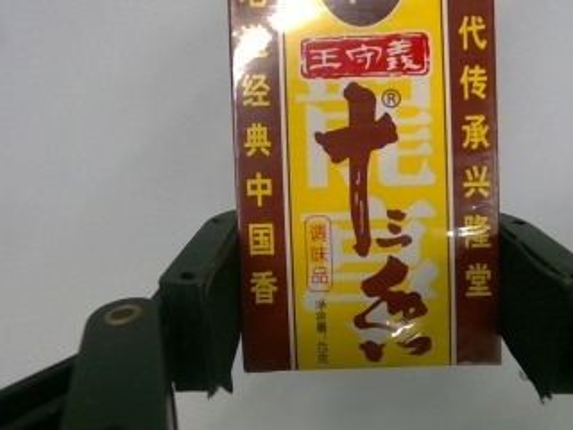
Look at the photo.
Is the point at x=482, y=294 more than 0.1m from where the picture was taken? Answer in JSON. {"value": false}
From the camera, how far is the point at x=387, y=362? Report lengths in meters. Answer in JSON. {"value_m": 0.077}
what is distance between the point at x=298, y=27 and the point at x=59, y=106
Report lengths in meters. Answer in JSON. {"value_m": 0.162}
In this image, is the point at x=310, y=154 over 0.1m away from the camera? Answer in JSON. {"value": false}
How far is the point at x=298, y=27 from where the picture was taken? Report lengths in meters. Answer in JSON. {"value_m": 0.076}
Estimate the distance from the camera to the point at x=122, y=108. Report lengths in meters. Answer in JSON. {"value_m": 0.186}
nearer the camera? the point at x=59, y=106 or the point at x=527, y=402
Answer in JSON. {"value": "point at x=527, y=402"}
